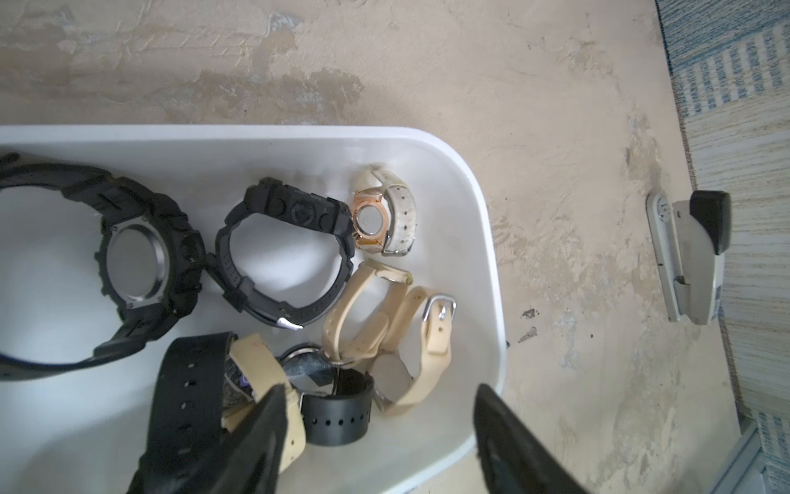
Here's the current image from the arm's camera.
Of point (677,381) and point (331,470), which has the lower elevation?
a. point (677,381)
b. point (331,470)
a
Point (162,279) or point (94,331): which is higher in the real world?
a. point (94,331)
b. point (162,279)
b
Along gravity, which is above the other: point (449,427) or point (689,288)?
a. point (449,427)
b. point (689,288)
a
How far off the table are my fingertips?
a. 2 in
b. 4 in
b
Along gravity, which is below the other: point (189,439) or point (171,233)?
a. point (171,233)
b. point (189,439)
a
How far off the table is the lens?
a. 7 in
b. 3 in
a
